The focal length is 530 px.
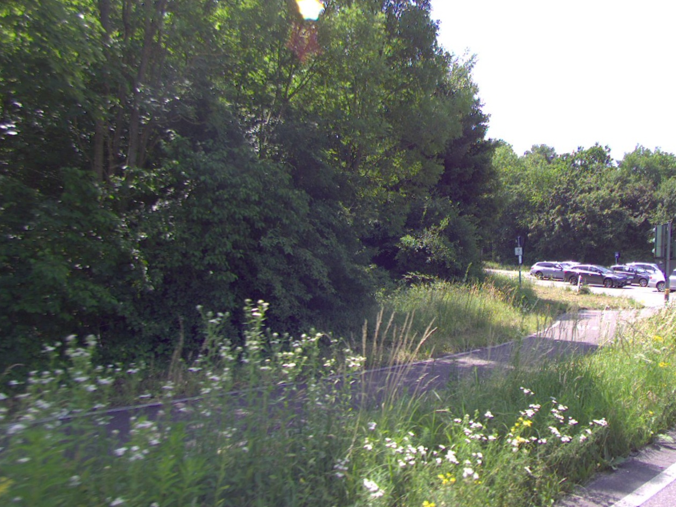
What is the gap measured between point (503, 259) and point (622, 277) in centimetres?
3550

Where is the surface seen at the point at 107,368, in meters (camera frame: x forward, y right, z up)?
(7.91, -3.28, -1.60)

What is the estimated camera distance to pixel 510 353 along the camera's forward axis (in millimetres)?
10086

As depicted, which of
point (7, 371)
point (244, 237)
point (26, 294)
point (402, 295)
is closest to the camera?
point (7, 371)

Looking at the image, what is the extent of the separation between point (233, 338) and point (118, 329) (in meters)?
1.73

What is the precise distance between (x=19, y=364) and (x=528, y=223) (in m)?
66.9

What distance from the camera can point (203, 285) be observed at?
8.76 m

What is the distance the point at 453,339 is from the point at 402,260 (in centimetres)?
678

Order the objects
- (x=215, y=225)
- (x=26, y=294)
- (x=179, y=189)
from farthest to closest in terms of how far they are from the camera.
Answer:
(x=179, y=189) → (x=215, y=225) → (x=26, y=294)

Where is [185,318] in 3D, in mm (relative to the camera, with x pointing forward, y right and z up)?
(8542, -2357, -990)

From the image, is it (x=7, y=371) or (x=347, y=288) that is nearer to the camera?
(x=7, y=371)

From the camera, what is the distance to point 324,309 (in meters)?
11.5

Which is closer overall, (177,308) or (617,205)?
(177,308)

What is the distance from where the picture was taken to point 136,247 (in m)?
8.87

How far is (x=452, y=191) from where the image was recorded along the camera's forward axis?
21.7 m

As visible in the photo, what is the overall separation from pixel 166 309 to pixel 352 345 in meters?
3.38

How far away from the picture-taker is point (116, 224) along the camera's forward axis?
8029mm

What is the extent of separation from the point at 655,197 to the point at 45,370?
64294mm

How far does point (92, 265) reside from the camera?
7847 millimetres

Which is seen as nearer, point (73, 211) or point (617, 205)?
point (73, 211)

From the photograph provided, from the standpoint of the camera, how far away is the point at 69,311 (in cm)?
775

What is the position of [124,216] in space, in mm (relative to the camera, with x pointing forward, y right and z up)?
(8448, -3215, 531)

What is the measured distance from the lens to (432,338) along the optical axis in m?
11.3
